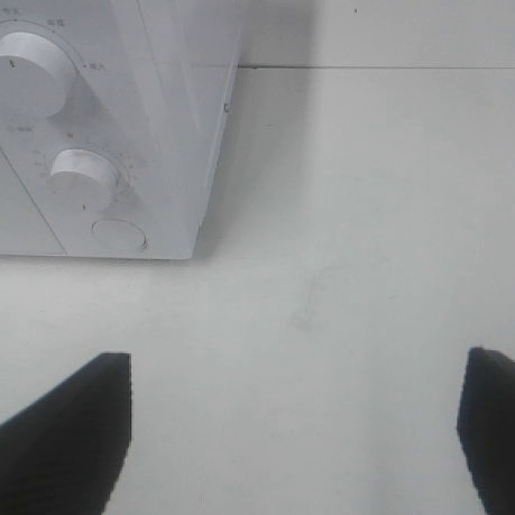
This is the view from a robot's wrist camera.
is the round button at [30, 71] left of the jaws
Yes

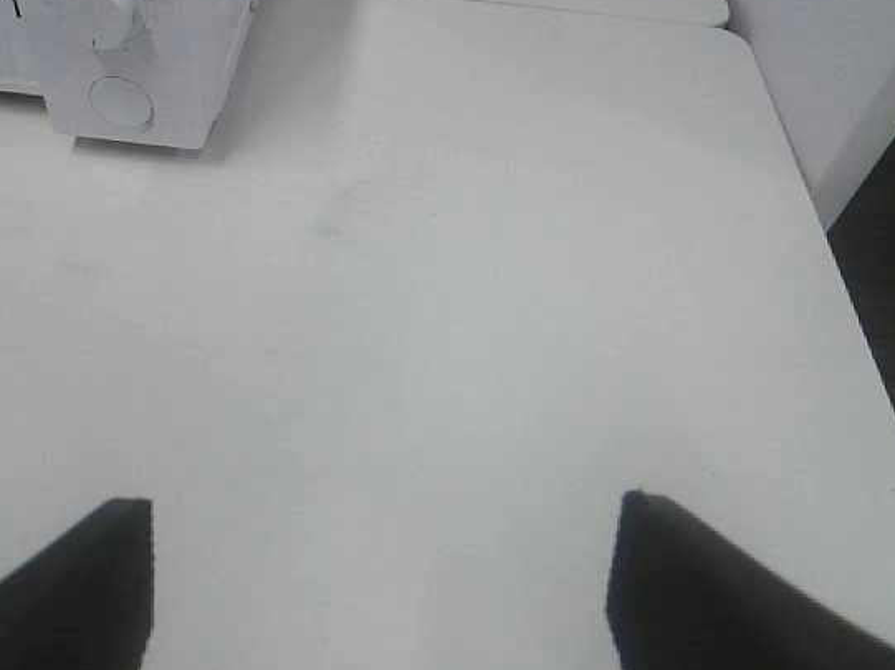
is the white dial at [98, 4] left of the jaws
Yes

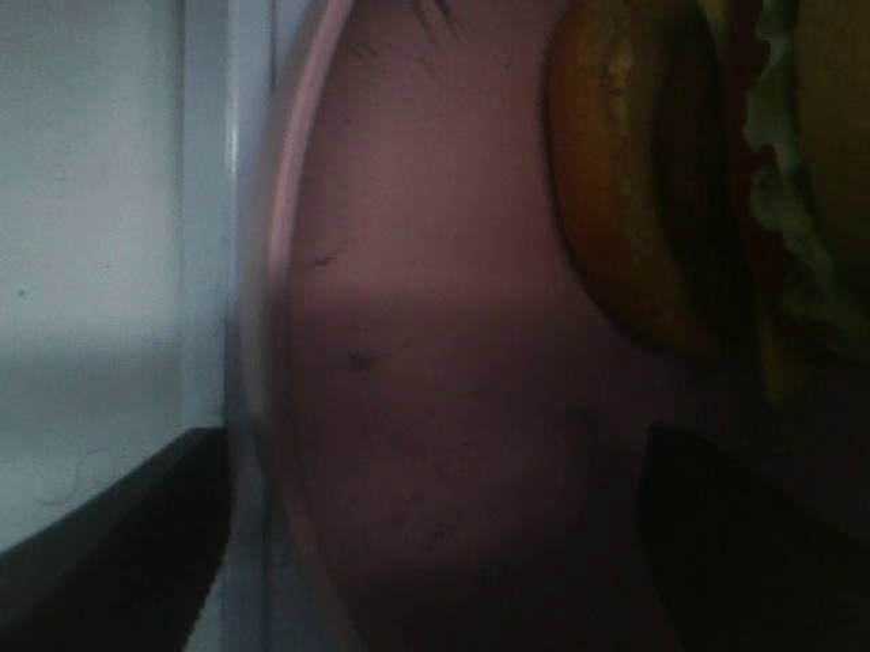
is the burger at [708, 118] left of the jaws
No

